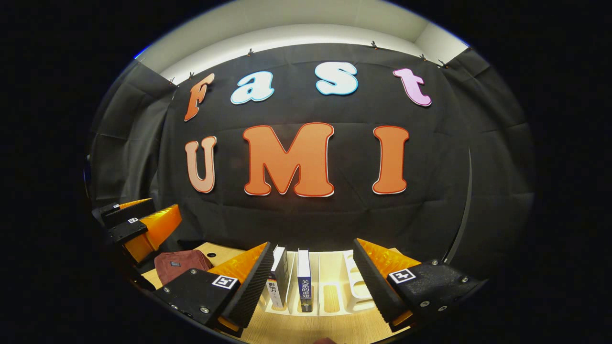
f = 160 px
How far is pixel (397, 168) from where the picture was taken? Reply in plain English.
The depth is 20.5 in.
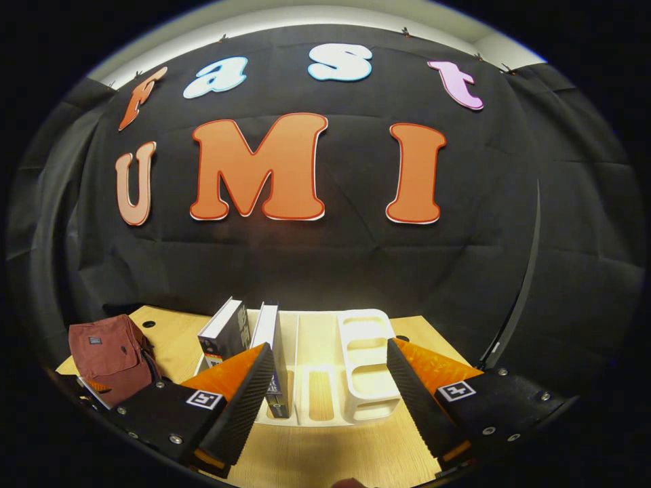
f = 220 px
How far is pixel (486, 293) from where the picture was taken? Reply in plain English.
The depth is 23.6 in.
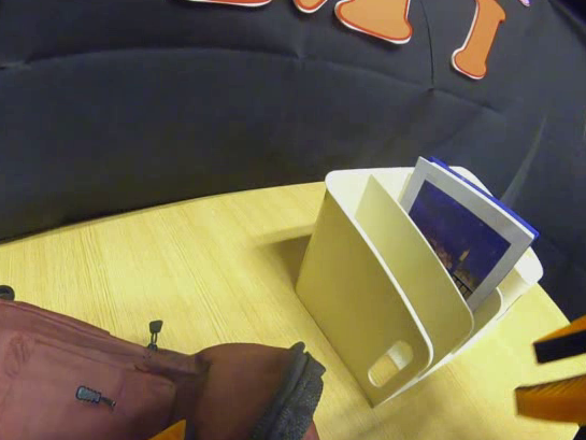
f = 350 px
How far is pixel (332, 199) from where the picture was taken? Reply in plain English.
The depth is 15.1 in.
